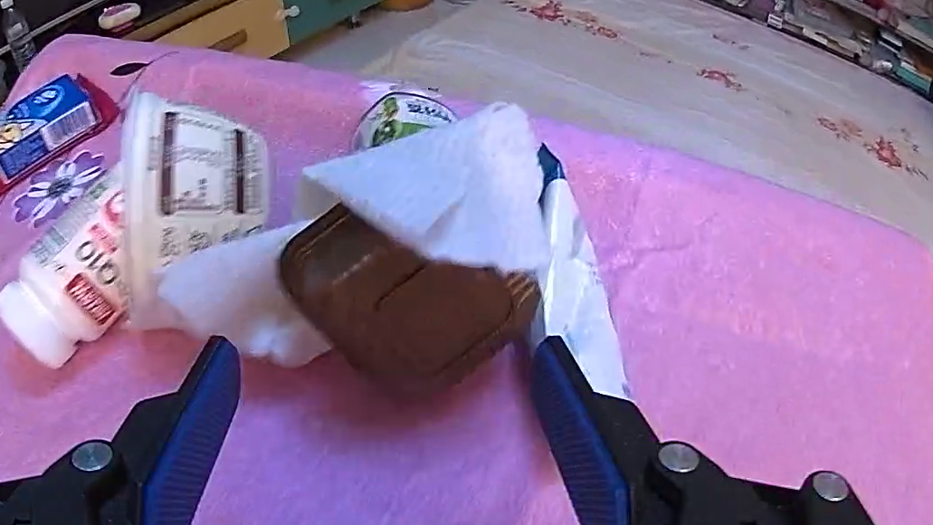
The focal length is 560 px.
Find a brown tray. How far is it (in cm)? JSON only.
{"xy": [399, 305], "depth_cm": 15.2}
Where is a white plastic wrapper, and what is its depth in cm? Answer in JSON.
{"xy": [580, 269], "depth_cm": 19.1}
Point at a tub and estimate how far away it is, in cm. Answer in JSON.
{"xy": [195, 178], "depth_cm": 17.7}
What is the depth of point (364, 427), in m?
0.178
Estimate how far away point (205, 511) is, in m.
0.156
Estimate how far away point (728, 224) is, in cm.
21.0
